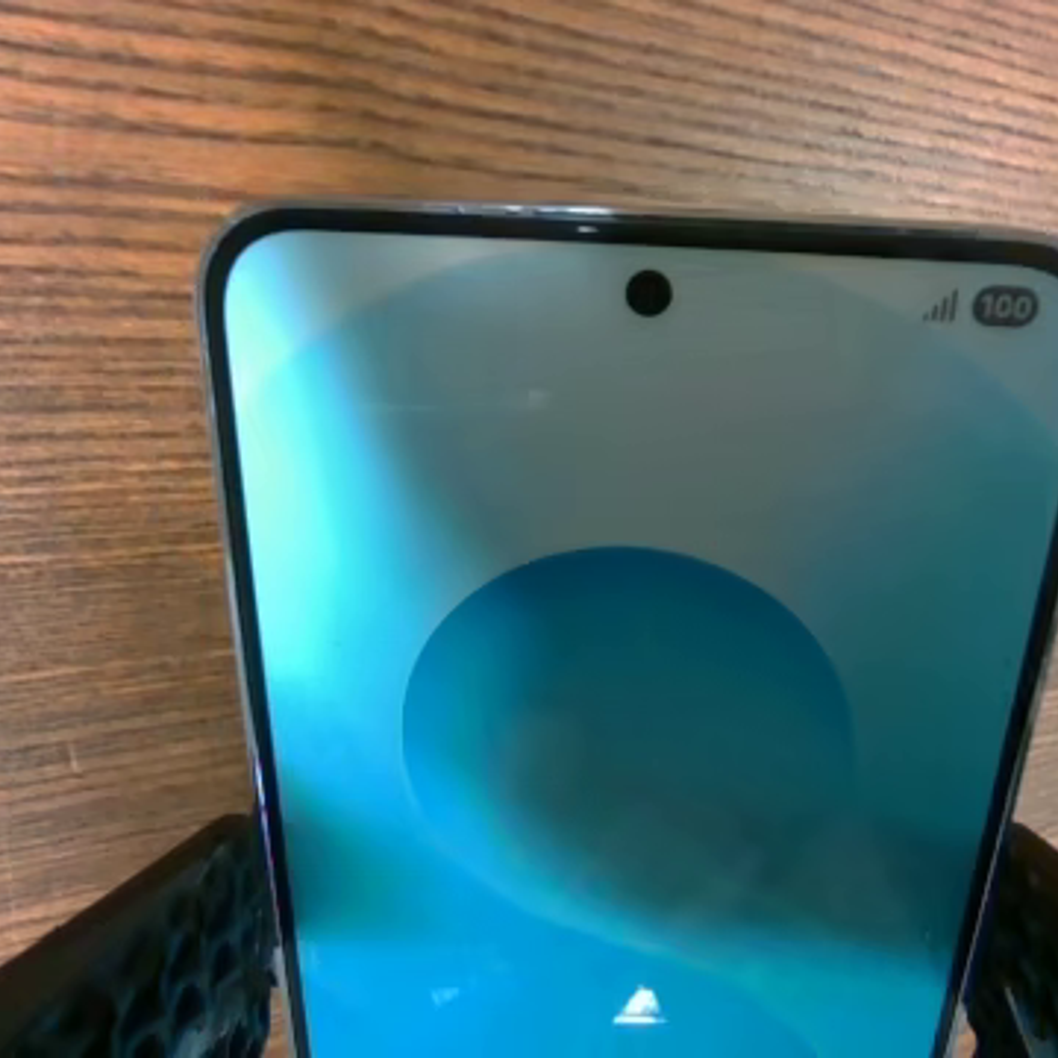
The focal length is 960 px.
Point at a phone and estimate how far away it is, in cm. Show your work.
Position in the image: (659, 459)
Opposite edges: (236, 630), (1050, 630)
Apparent size = 1050 - 236 = 814 px
Actual size ≈ 6.8 cm
Distance = focal length × actual size / apparent size = 960 × 6.8 / 814 = 8.0 cm
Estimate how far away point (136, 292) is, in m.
0.10
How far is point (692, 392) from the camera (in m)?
0.07
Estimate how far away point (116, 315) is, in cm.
10.2
